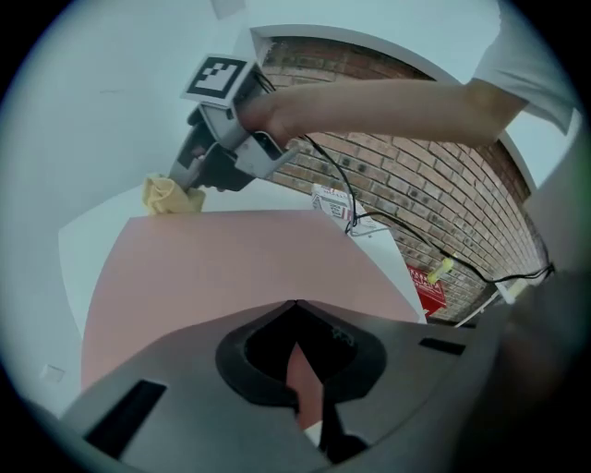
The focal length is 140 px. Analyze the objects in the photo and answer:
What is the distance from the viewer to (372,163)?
21.03 inches

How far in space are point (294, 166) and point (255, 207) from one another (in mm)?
413

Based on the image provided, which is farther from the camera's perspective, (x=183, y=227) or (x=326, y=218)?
(x=326, y=218)

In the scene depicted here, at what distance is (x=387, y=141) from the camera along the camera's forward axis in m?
0.470

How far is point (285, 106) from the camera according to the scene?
0.392 ft

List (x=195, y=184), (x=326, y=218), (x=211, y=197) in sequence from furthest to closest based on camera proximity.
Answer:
(x=211, y=197) → (x=326, y=218) → (x=195, y=184)

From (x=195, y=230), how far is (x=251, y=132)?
134 millimetres

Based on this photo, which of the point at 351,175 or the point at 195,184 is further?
the point at 351,175

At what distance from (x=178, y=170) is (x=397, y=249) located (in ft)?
1.658

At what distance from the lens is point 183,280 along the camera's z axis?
0.367ft

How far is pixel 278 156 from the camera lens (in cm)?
15.1

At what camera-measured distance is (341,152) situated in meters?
0.552

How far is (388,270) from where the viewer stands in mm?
270

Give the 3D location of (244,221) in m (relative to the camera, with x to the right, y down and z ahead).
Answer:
(-0.066, -0.018, 0.177)

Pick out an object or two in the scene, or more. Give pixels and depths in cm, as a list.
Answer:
- board [230, 268]: 13.0 cm
- cloth [170, 196]: 14.4 cm

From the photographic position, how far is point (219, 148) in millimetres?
143

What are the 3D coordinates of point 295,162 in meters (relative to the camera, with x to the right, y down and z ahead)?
(0.001, -0.349, 0.626)
